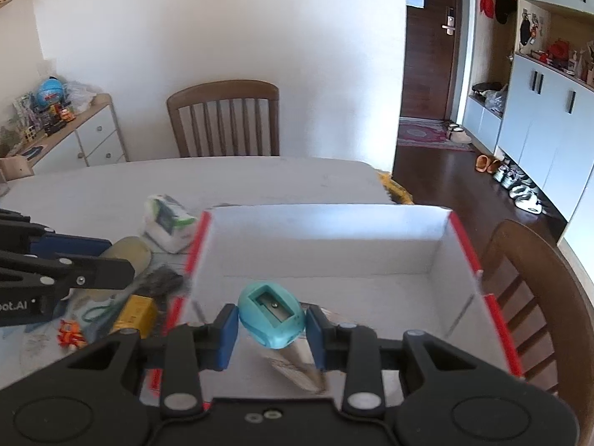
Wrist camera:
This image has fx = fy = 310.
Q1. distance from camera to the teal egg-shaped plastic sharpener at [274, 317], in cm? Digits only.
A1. 14.1

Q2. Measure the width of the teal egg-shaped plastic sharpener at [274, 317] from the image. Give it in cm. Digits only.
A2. 3.4

